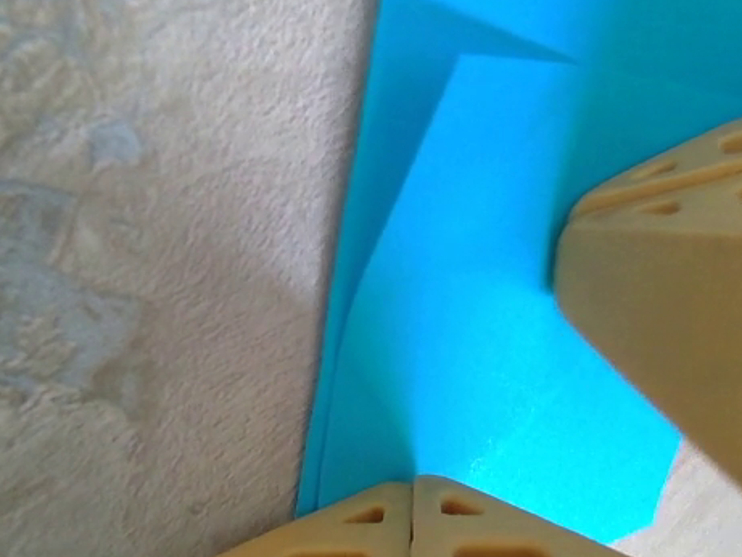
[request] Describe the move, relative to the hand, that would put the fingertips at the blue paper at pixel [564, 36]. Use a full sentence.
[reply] My fingers reach the blue paper at pixel [564, 36] once I move 1.9 cm right, 6.5 cm up and 1.5 cm forward.
